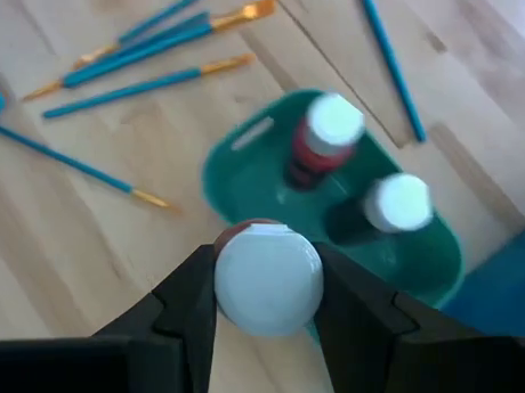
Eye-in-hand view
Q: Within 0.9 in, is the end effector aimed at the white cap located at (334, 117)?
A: no
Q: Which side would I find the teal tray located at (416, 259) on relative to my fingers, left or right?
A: right
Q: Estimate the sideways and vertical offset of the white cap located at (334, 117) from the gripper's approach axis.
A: right 3.8 cm / up 2.9 cm
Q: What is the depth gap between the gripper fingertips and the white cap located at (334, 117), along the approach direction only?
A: about 9.2 cm
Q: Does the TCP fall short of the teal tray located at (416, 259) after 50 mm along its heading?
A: yes
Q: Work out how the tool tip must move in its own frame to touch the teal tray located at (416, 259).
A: right 11.2 cm / down 7.1 cm / forward 12.7 cm
